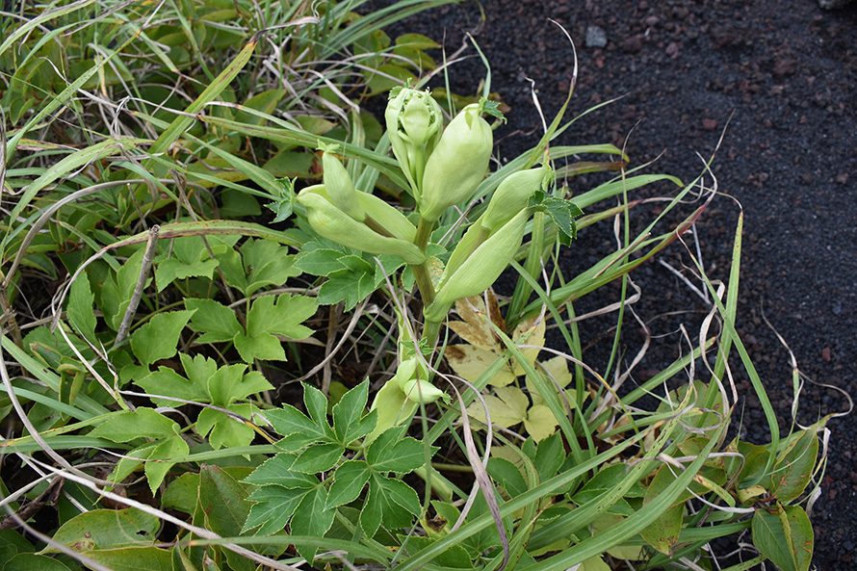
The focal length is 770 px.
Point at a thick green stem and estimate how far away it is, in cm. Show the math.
Pixel: (425, 277)
Edge pixels: (421, 218), (429, 343)
Apparent size = √((429 - 421)² + (343 - 218)²) = 125 px
True size ≈ 9.1 cm
Depth = focal length · true size / apparent size = 770 · 9.1 / 125 = 56.1 cm
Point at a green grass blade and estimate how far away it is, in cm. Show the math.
Pixel: (204, 99)
Edge pixels: (148, 166), (258, 37)
Apparent size = √((258 - 148)² + (166 - 37)²) = 170 px
True size ≈ 15.1 cm
Depth = focal length · true size / apparent size = 770 · 15.1 / 170 = 68.4 cm
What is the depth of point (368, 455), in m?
0.52
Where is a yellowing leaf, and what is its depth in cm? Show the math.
Pixel: (477, 364)
Edge pixels: (446, 351), (514, 378)
Apparent size = √((514 - 446)² + (378 - 351)²) = 73 px
True size ≈ 6.6 cm
Depth = focal length · true size / apparent size = 770 · 6.6 / 73 = 69.6 cm
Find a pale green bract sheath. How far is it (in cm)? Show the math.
Pixel: (351, 228)
Edge pixels: (298, 200), (421, 263)
Apparent size = √((421 - 298)² + (263 - 200)²) = 138 px
True size ≈ 8.9 cm
Depth = focal length · true size / apparent size = 770 · 8.9 / 138 = 49.7 cm
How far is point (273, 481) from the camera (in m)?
0.51
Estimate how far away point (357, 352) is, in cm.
77.7
